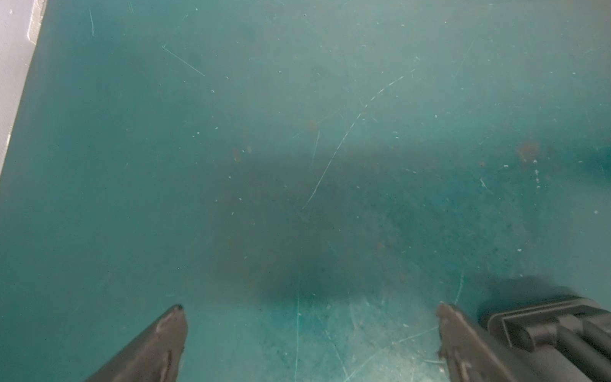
In the real scene, point (48, 287) and point (114, 262) are separated by 1.9 in, point to point.
Point (214, 288) is at a depth of 7.1 in.
Looking through the camera, point (204, 315) is about 6.9 in away.
In this image, the depth of point (48, 287) is roughly 7.4 in.
In this image, the depth of point (114, 262) is roughly 7.4 in.
As far as I can tell, point (199, 90) is 8.5 in from the camera.
From the lens, point (14, 31) is about 10.2 in away.
The camera sees point (433, 28) at a depth of 8.4 in.
